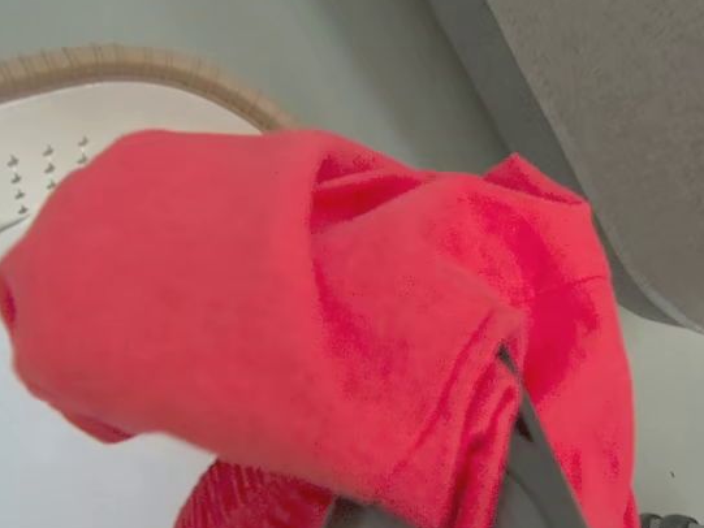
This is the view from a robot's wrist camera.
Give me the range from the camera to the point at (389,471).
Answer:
2.7 in.
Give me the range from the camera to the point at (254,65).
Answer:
16.0 in.
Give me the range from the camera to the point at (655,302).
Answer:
14.4 in.
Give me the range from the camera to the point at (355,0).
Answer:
17.6 in.
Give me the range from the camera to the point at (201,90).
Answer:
8.9 in.
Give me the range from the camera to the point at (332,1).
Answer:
17.3 in.
